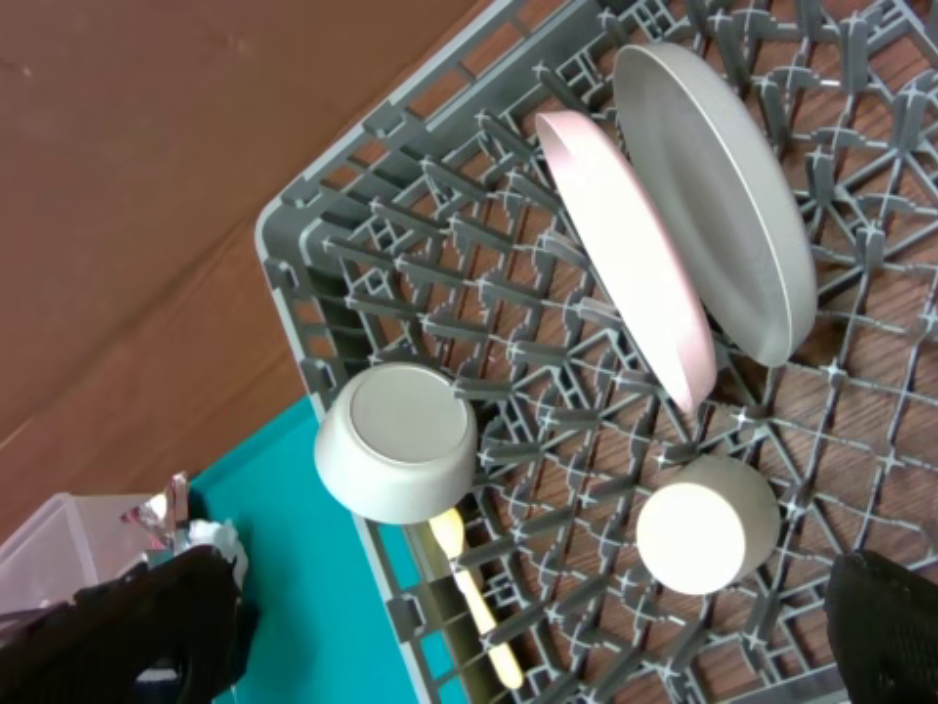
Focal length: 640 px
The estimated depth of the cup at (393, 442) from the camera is 0.418m.
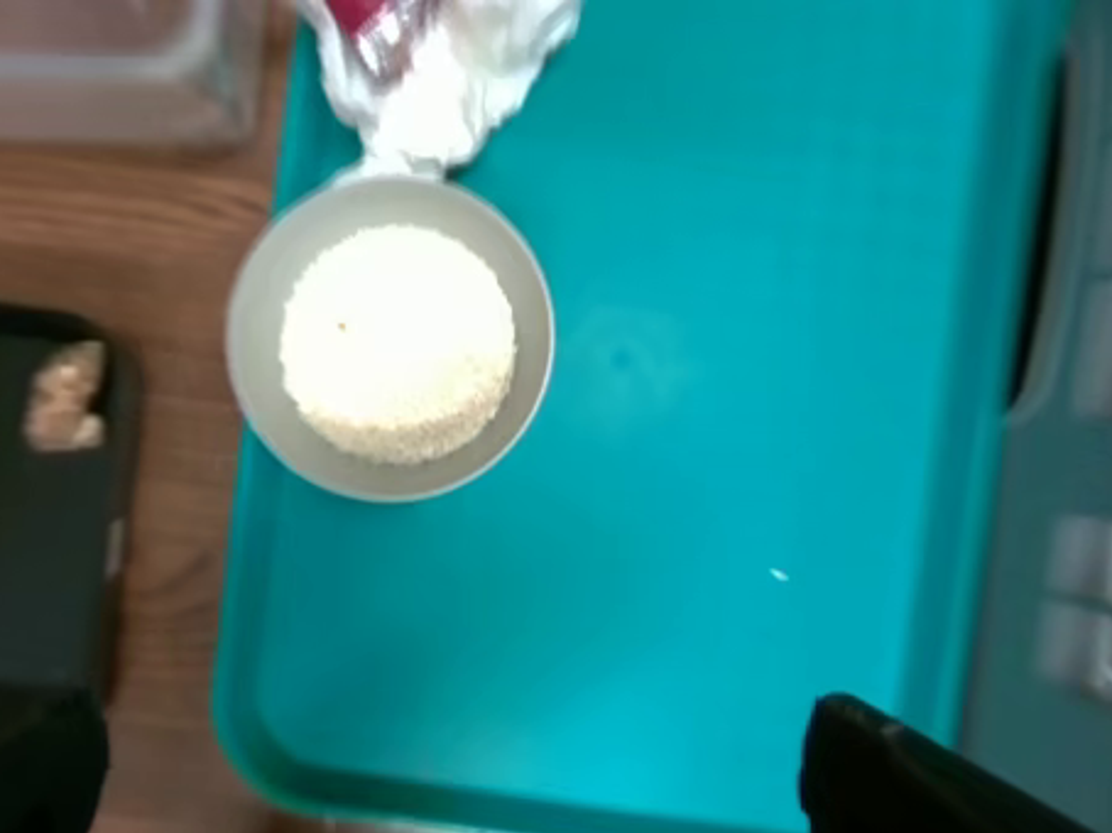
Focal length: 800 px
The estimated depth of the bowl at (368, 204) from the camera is 0.308m.
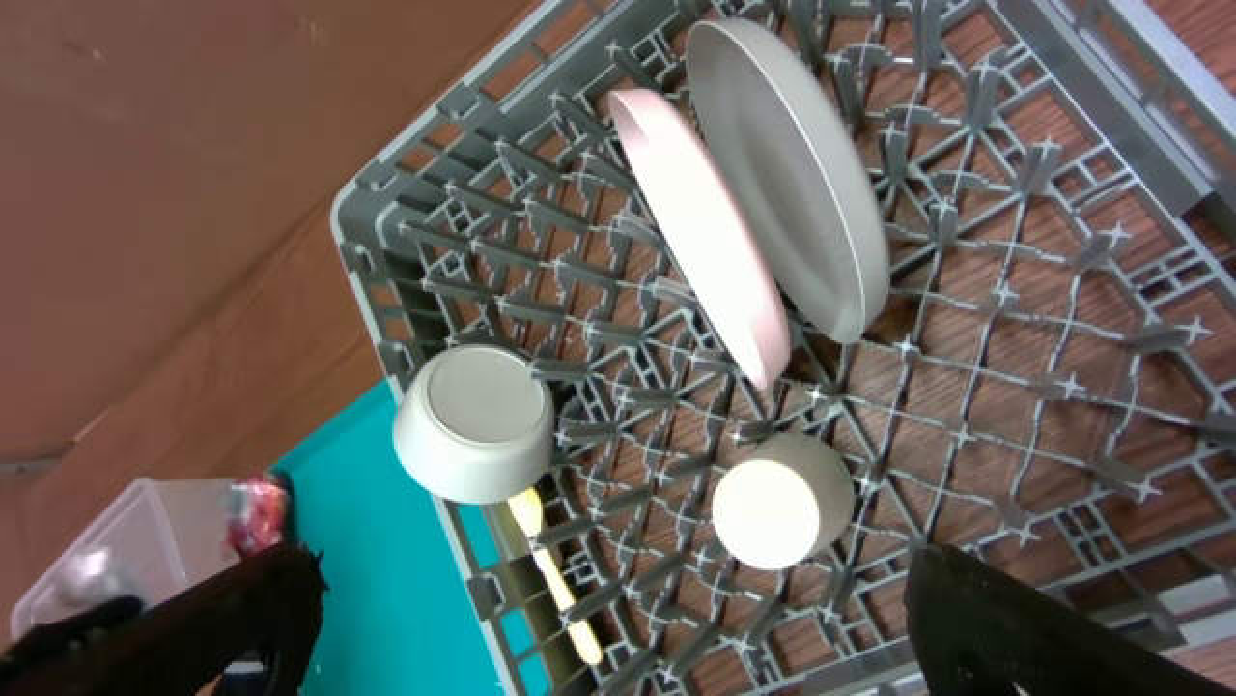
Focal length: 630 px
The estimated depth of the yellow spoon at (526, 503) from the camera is 0.472m.
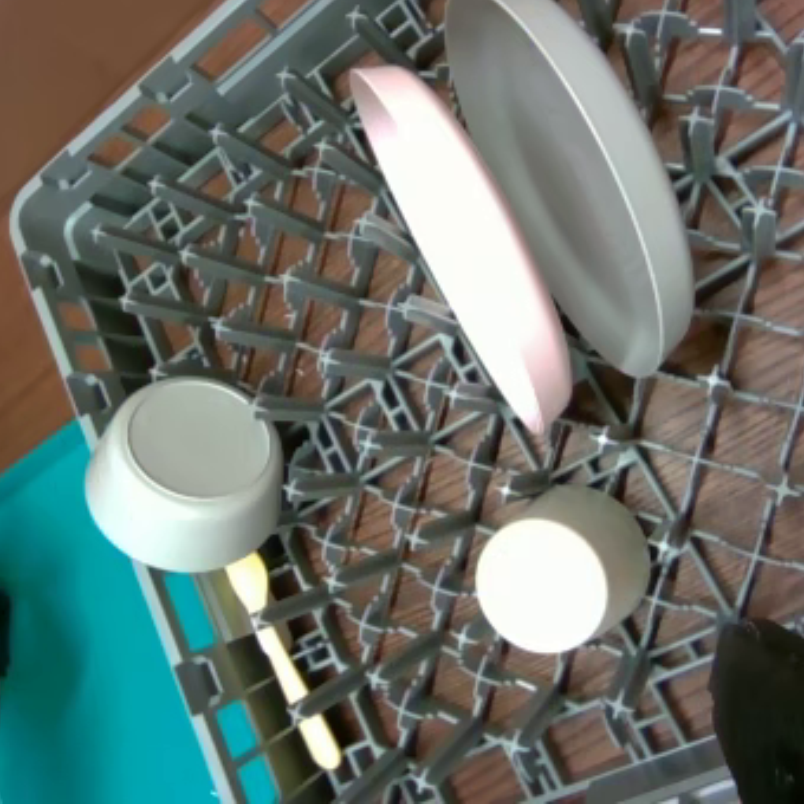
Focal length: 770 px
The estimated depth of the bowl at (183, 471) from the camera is 0.418m.
